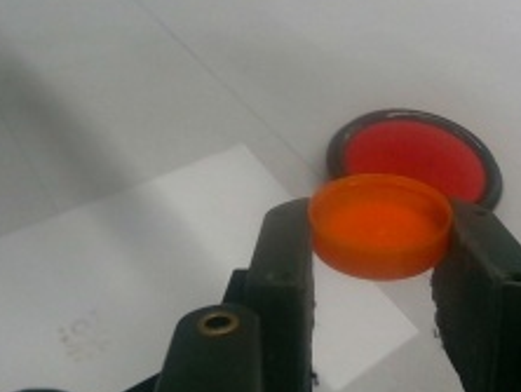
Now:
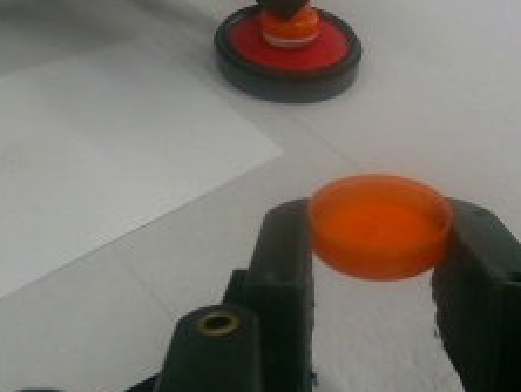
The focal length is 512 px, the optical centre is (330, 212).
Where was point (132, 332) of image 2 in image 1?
out of view
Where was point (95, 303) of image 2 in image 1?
out of view
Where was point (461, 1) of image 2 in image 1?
out of view
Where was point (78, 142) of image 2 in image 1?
[169, 309]
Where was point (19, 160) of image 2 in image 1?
[100, 337]
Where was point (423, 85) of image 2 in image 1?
out of view
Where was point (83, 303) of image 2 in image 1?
out of view
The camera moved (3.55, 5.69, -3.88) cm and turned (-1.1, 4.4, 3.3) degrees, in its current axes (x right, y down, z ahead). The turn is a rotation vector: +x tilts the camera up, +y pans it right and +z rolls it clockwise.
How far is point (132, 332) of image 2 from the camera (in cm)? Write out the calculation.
Match in image 1: out of view, so can't triangulate
Depth by eye: about 14.5 cm
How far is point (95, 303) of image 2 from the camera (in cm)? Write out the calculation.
Match in image 1: out of view, so can't triangulate
Depth by eye: about 14.9 cm
